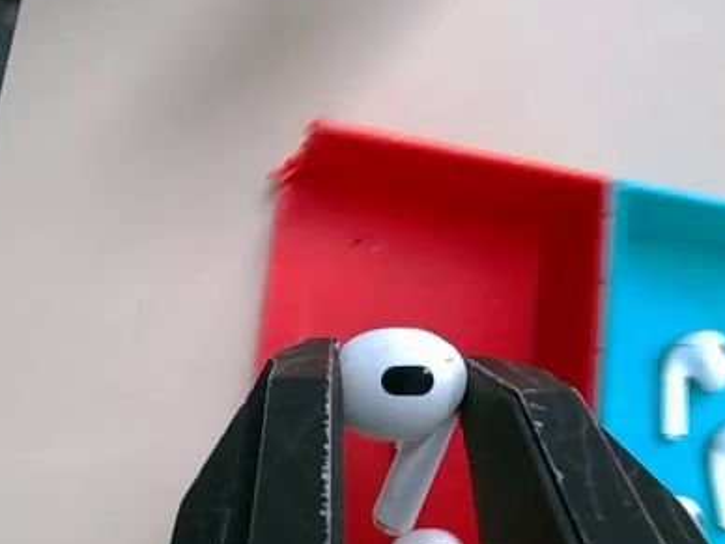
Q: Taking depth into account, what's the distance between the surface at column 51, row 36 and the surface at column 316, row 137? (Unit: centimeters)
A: ~7.4 cm
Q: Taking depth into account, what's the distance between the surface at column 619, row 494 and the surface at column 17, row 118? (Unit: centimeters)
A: ~16.4 cm
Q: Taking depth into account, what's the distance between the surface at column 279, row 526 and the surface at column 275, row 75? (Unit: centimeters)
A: ~15.2 cm
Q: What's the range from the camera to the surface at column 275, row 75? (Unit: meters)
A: Depth: 0.194 m.
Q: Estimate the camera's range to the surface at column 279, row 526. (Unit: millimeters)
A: The depth is 61 mm.
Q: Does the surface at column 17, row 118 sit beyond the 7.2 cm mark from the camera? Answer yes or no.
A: yes
